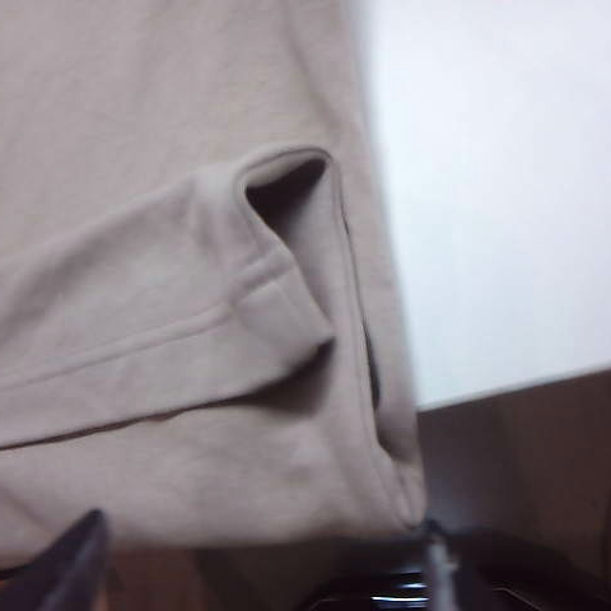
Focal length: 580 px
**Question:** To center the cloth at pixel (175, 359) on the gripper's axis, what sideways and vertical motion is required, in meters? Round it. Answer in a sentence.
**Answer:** The alignment correction needed for the cloth at pixel (175, 359) in the end effector's frame is 0.03 m left and 0.02 m down.

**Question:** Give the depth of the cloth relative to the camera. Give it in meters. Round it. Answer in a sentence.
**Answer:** The cloth lies at roughly 0.17 m from the camera.

